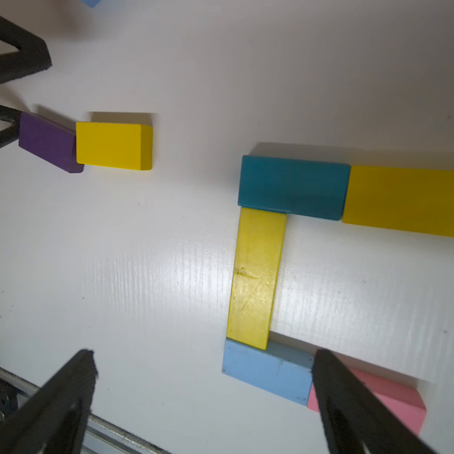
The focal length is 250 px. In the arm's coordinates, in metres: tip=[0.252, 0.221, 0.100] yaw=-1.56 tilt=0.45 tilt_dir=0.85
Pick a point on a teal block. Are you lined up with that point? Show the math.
Teal block: at (294, 186)
Spot straight below the gripper: (243, 283)
Error right in the picture ~ 0.029 m
Error up in the picture ~ 0.062 m
Picture right, in the arm's axes = (cos(yaw), sin(yaw)) = (cos(-1.56), sin(-1.56)) = (0.011, -1.000)
Picture up, in the arm's axes = (-sin(yaw), cos(yaw)) = (1.000, 0.011)
Move = error right * picture right + error up * picture up = 0.029 * (0.011, -1.000) + 0.062 * (1.000, 0.011) = (0.062, -0.028) m
New position = tip + move = (0.252, 0.221) + (0.062, -0.028) = (0.314, 0.193) m
Length of the move = sqrt(0.062**2 + (-0.028)**2) = 0.068 m
Lined up (within 0.02 m)? 0.068 >= 0.02, so no
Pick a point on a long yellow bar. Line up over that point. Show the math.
Long yellow bar: at (256, 277)
Spot straight below the gripper: (243, 283)
Error right in the picture ~ 0.008 m
Error up in the picture ~ 0.005 m
Picture right, in the arm's axes = (cos(yaw), sin(yaw)) = (cos(-1.56), sin(-1.56)) = (0.011, -1.000)
Picture up, in the arm's axes = (-sin(yaw), cos(yaw)) = (1.000, 0.011)
Move = error right * picture right + error up * picture up = 0.008 * (0.011, -1.000) + 0.005 * (1.000, 0.011) = (0.005, -0.008) m
New position = tip + move = (0.252, 0.221) + (0.005, -0.008) = (0.257, 0.213) m
Length of the move = sqrt(0.005**2 + (-0.008)**2) = 0.009 m
Lined up before the move (within 0.02 m)? 0.009 < 0.02, so yes
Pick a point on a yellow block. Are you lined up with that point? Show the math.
Yellow block: at (419, 201)
Spot straight below the gripper: (243, 283)
Error right in the picture ~ 0.089 m
Error up in the picture ~ 0.055 m
Picture right, in the arm's axes = (cos(yaw), sin(yaw)) = (cos(-1.56), sin(-1.56)) = (0.011, -1.000)
Picture up, in the arm's axes = (-sin(yaw), cos(yaw)) = (1.000, 0.011)
Move = error right * picture right + error up * picture up = 0.089 * (0.011, -1.000) + 0.055 * (1.000, 0.011) = (0.056, -0.088) m
New position = tip + move = (0.252, 0.221) + (0.056, -0.088) = (0.308, 0.133) m
Length of the move = sqrt(0.056**2 + (-0.088)**2) = 0.104 m
Lined up (within 0.02 m)? 0.104 >= 0.02, so no
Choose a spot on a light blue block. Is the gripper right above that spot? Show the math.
Light blue block: at (266, 371)
Spot straight below the gripper: (243, 283)
Error right in the picture ~ 0.017 m
Error up in the picture ~ -0.056 m
Picture right, in the arm's axes = (cos(yaw), sin(yaw)) = (cos(-1.56), sin(-1.56)) = (0.011, -1.000)
Picture up, in the arm's axes = (-sin(yaw), cos(yaw)) = (1.000, 0.011)
Move = error right * picture right + error up * picture up = 0.017 * (0.011, -1.000) + (-0.056) * (1.000, 0.011) = (-0.056, -0.018) m
New position = tip + move = (0.252, 0.221) + (-0.056, -0.018) = (0.196, 0.203) m
Length of the move = sqrt((-0.056)**2 + (-0.018)**2) = 0.059 m
Lined up (within 0.02 m)? 0.059 >= 0.02, so no
